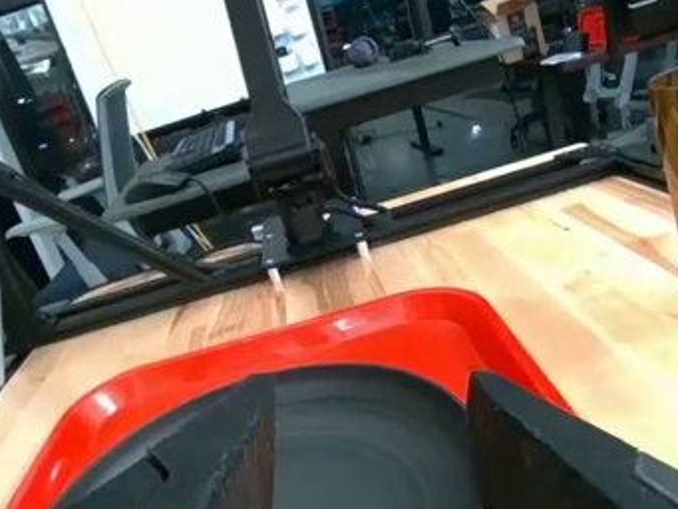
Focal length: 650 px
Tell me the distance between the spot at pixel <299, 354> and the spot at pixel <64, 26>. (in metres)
approx 3.180 metres
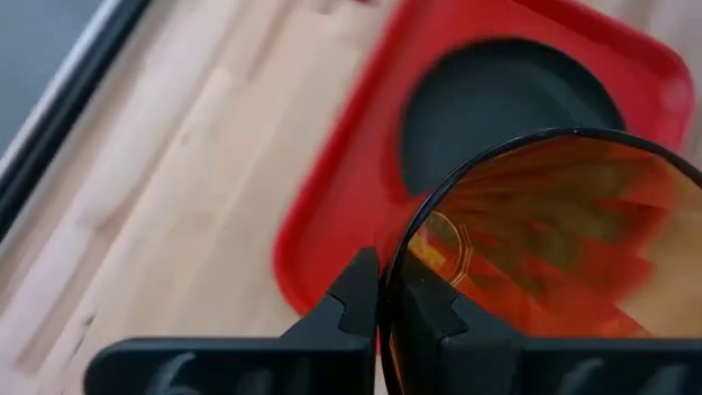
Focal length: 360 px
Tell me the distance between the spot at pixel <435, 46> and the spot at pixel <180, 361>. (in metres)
approx 0.456 metres
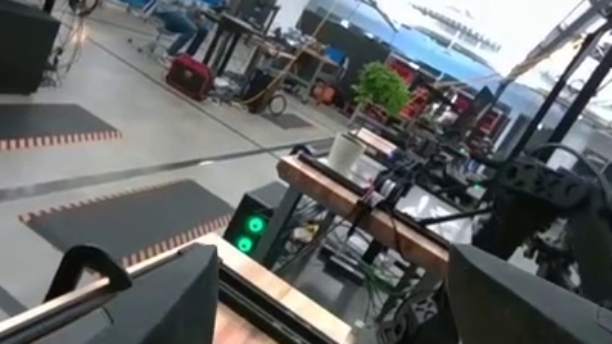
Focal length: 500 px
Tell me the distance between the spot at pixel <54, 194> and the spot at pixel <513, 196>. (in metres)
approx 2.515 metres
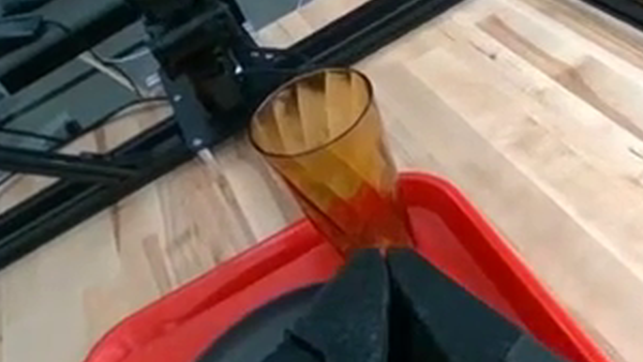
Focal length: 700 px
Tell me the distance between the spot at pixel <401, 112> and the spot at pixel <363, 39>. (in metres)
approx 0.152 metres
